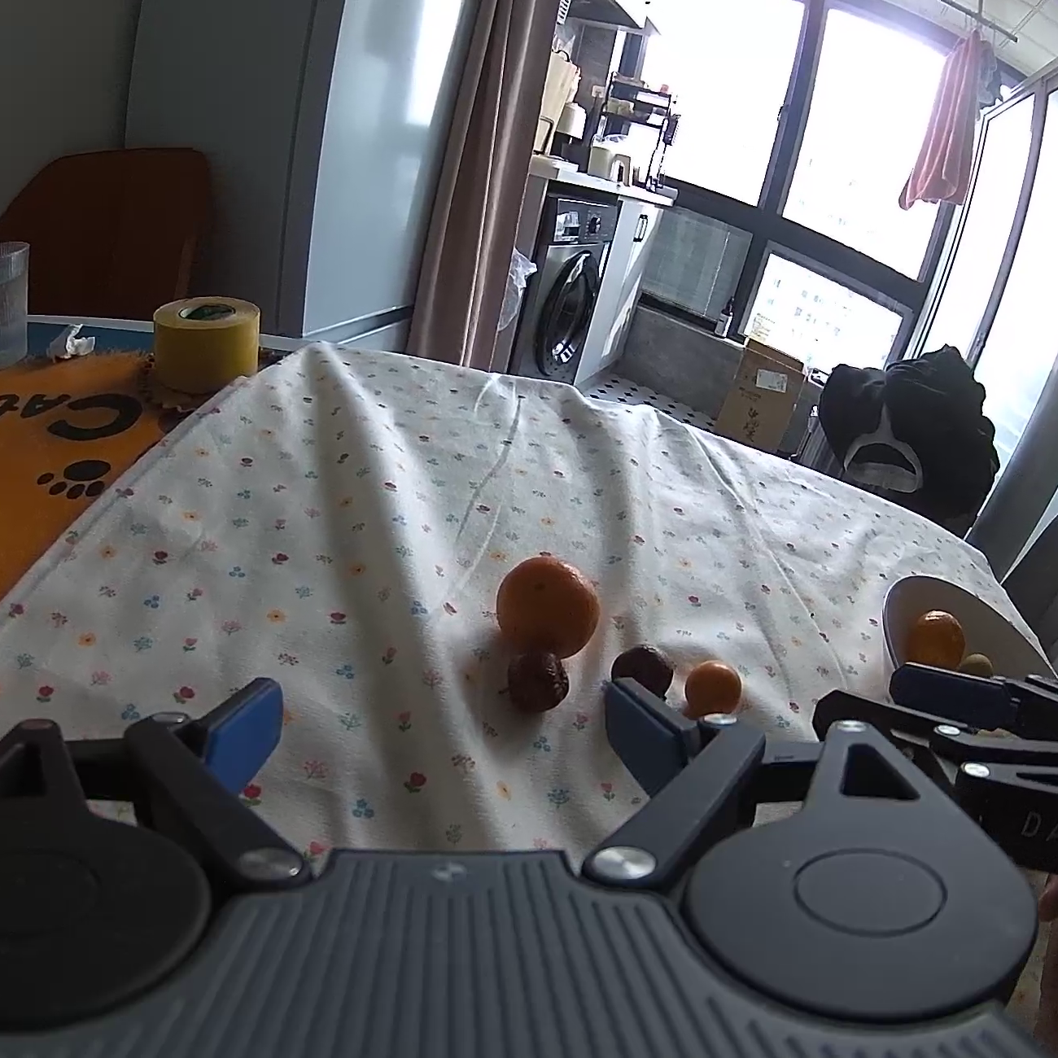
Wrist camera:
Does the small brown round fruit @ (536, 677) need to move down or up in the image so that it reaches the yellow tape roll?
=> Up.
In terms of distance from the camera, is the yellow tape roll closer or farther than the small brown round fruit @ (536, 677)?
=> Farther.
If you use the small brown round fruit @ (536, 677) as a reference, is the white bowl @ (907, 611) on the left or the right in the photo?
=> Right.
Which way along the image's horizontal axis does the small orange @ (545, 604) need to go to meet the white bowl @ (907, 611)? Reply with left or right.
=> Right.
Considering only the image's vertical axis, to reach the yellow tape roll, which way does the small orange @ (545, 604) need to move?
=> Up.
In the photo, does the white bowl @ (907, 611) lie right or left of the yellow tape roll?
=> Right.
